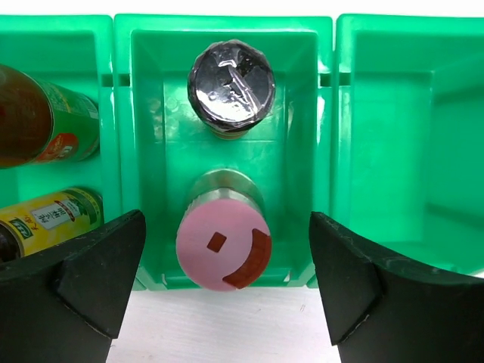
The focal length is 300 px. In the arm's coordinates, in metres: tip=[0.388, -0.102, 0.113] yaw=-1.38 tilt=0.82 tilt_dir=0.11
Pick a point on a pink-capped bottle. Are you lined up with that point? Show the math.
Pink-capped bottle: at (223, 249)
Going straight down, the gripper lands at: (225, 217)
Gap right in the picture ≈ -0.001 m
Gap up in the picture ≈ -0.013 m
Picture right, in the arm's axes = (cos(yaw), sin(yaw)) = (cos(-1.38), sin(-1.38)) = (0.190, -0.982)
Picture up, in the arm's axes = (-sin(yaw), cos(yaw)) = (0.982, 0.190)
Move = gap right × picture right + gap up × picture up = -0.001 × (0.190, -0.982) + (-0.013) × (0.982, 0.190) = (-0.013, -0.001) m
Target = tip + move = (0.388, -0.102) + (-0.013, -0.001) = (0.375, -0.103) m
Distance to move = √((-0.013)² + (-0.001)²) = 0.013 m
Lined up (within 0.02 m)? 0.013 < 0.02, so yes
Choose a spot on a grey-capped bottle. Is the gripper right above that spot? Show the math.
Grey-capped bottle: at (231, 85)
Going straight down, the gripper lands at: (225, 217)
Gap right in the picture ≈ 0.002 m
Gap up in the picture ≈ 0.063 m
Picture right, in the arm's axes = (cos(yaw), sin(yaw)) = (cos(-1.38), sin(-1.38)) = (0.190, -0.982)
Picture up, in the arm's axes = (-sin(yaw), cos(yaw)) = (0.982, 0.190)
Move = gap right × picture right + gap up × picture up = 0.002 × (0.190, -0.982) + 0.063 × (0.982, 0.190) = (0.062, 0.010) m
Target = tip + move = (0.388, -0.102) + (0.062, 0.010) = (0.450, -0.092) m
Distance to move = √(0.062² + 0.010²) = 0.063 m
Lined up (within 0.02 m)? 0.063 ≥ 0.02, so no
